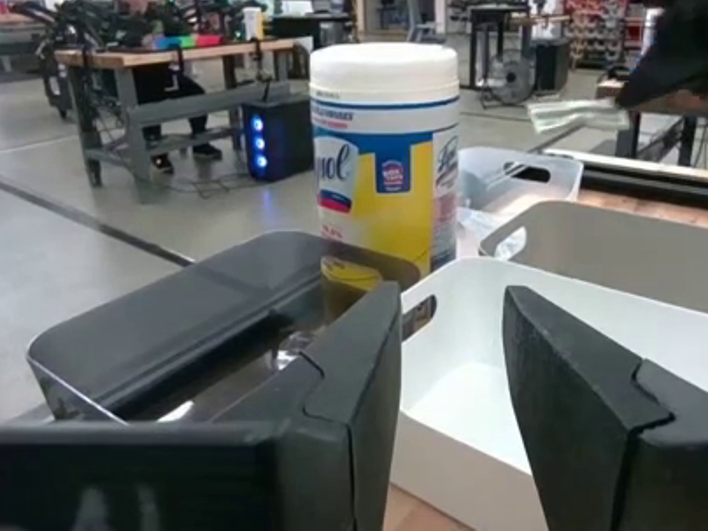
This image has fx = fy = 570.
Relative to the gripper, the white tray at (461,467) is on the right.
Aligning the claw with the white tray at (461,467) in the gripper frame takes 1.4 centimeters to the right and 14.2 centimeters down.
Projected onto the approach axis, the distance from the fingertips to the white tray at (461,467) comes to 11.2 centimeters.
